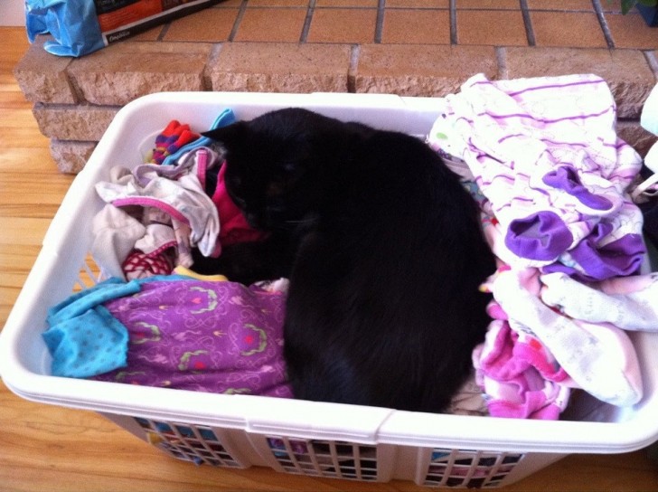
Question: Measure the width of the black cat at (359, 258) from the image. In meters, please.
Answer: 0.207 m.

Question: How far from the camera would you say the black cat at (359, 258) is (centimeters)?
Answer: 86.4 cm.

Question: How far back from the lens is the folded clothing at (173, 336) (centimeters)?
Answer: 89.7 cm.

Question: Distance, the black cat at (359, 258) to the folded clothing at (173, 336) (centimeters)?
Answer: 20.6 cm.

